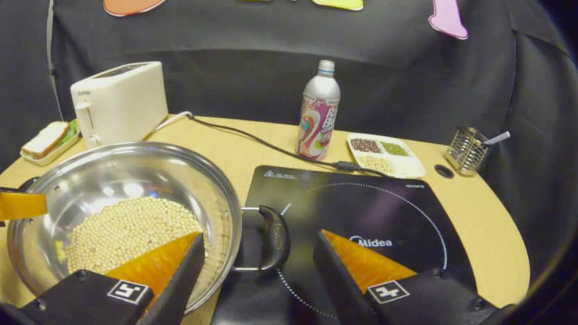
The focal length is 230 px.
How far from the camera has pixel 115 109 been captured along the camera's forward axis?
0.957ft

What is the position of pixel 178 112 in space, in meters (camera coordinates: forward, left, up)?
(0.631, 0.347, 0.180)

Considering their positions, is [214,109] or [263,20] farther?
[214,109]

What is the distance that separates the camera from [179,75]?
21.97 inches

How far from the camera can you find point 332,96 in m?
0.353

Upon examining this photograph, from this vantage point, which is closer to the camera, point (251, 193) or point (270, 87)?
point (251, 193)

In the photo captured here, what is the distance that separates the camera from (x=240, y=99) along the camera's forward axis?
61.8 cm

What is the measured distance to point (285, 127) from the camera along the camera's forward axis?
53.3 centimetres

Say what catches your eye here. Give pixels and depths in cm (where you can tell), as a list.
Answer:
- black induction cooktop (373, 207): 26.0 cm
- compartment dish (384, 154): 44.7 cm
- power cable (250, 136)
- wire holder (467, 150)
- bottle (318, 112): 36.7 cm
- pot (123, 180): 24.3 cm

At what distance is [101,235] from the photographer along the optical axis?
183mm

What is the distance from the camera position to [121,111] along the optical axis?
306mm

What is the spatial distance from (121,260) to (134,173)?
137 millimetres

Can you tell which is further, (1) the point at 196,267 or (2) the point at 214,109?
(2) the point at 214,109

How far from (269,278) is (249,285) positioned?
0.019m

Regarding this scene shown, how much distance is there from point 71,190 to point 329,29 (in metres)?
0.691

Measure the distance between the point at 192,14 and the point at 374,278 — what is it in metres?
0.708

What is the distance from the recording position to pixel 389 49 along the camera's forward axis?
1.721ft

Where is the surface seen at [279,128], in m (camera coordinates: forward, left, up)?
(0.525, 0.022, 0.092)
